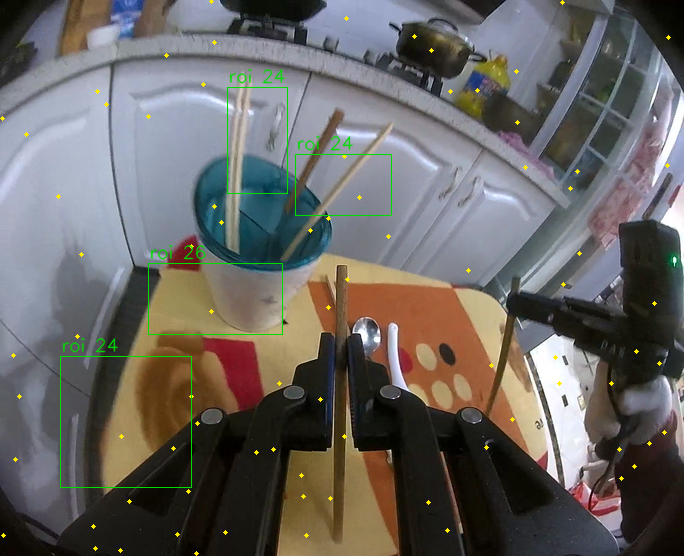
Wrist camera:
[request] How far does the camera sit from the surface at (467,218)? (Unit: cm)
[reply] 70.4 centimetres
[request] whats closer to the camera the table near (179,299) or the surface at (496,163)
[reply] the table near (179,299)
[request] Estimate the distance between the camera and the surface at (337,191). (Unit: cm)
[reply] 22.7 centimetres
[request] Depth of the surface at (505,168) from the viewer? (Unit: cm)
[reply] 56.7 centimetres
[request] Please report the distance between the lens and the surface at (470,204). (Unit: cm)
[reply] 66.3 centimetres
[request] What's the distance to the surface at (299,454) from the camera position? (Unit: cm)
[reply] 19.9 centimetres
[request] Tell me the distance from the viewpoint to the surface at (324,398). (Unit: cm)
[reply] 7.9 centimetres
